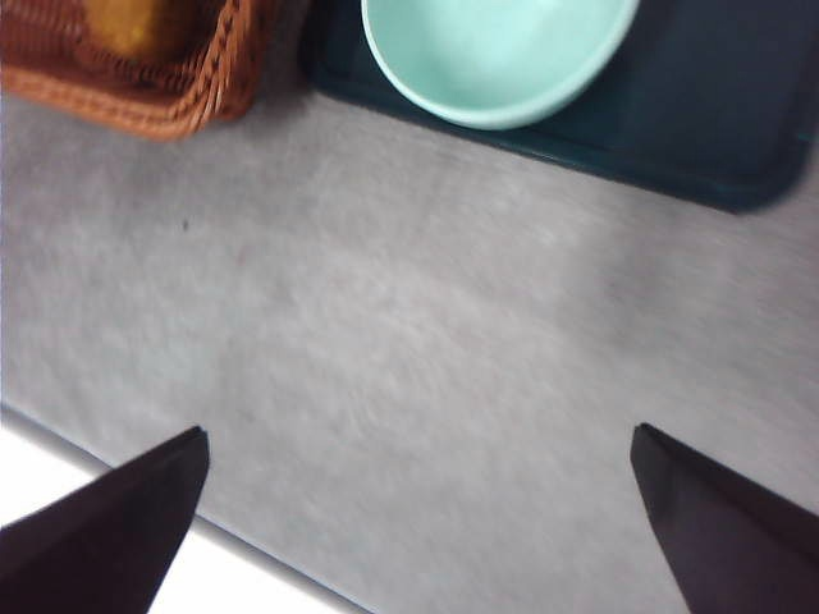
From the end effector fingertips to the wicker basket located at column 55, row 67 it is 35.9 centimeters.
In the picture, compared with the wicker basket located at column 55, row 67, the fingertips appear lower.
